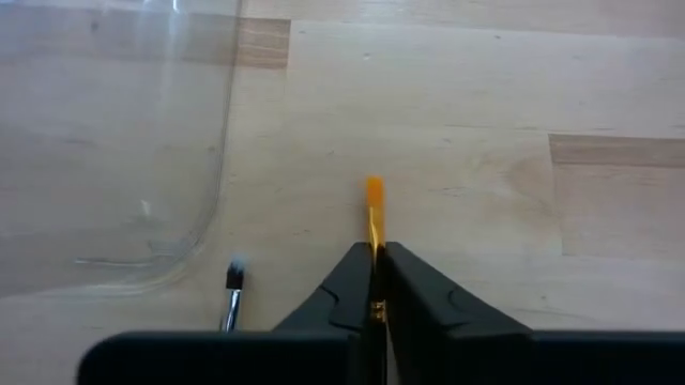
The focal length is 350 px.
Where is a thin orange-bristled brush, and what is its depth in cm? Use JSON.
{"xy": [375, 181], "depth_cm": 11.0}
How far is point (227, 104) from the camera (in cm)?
11.6
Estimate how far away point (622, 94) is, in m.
0.118
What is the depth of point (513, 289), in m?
0.103
